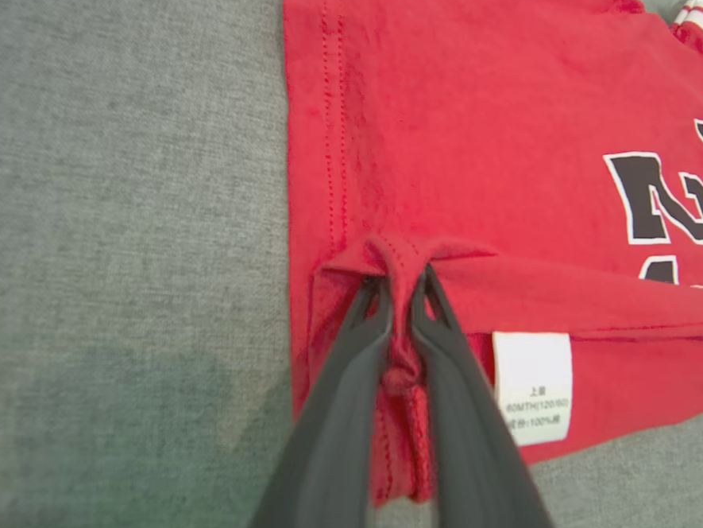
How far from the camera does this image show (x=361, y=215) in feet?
0.391

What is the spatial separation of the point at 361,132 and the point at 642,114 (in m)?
0.161

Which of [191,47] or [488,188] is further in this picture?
[488,188]

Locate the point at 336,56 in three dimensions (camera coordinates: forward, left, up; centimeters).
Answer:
(13.0, 0.5, 7.1)

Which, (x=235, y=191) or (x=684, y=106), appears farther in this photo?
(x=684, y=106)

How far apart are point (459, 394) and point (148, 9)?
13.6 cm

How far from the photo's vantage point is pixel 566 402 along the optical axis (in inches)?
4.66

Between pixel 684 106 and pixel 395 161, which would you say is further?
pixel 684 106

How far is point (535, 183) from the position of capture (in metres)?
0.149

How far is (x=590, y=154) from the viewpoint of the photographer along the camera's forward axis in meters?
0.163

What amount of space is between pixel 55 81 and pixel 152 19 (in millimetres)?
33

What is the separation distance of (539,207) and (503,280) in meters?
0.046

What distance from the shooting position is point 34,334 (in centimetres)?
9.1

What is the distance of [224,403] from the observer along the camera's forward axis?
99 mm

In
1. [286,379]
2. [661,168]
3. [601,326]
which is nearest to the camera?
[286,379]

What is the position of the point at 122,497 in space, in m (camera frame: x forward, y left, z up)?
(0.090, 0.051, -0.052)

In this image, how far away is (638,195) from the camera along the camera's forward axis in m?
0.166

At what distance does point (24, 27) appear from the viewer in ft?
0.341

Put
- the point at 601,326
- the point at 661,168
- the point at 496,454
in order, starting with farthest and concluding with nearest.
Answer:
the point at 661,168 → the point at 601,326 → the point at 496,454

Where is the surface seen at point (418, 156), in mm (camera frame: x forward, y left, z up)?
(133, -23, 38)

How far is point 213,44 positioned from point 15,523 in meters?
0.130

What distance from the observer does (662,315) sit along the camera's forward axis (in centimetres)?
13.3

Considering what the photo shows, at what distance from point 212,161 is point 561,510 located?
6.06 inches
